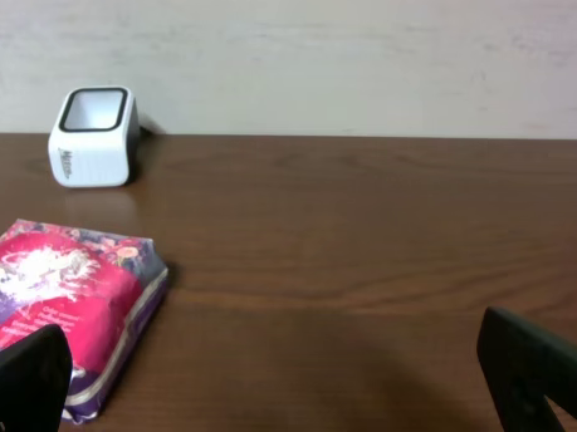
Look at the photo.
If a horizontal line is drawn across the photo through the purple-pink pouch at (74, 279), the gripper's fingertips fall below it.
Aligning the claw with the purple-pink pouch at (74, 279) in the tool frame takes 12.2 cm left and 8.1 cm down.
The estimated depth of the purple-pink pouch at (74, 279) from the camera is 26.1 cm.
